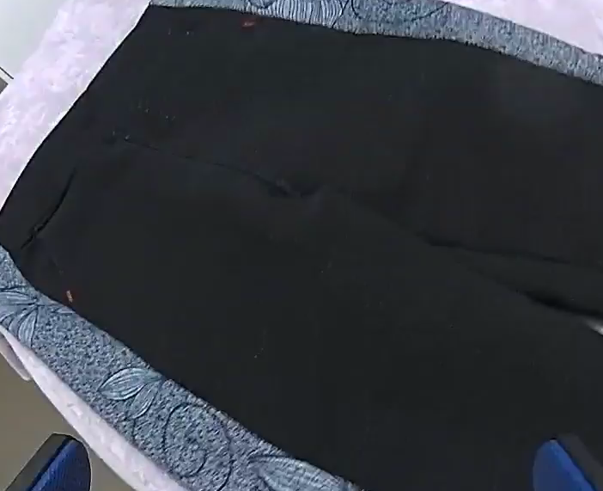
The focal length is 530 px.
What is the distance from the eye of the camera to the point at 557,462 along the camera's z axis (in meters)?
0.09

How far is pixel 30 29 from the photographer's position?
1119mm

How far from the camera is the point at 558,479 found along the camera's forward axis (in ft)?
0.30

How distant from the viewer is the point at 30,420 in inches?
42.77
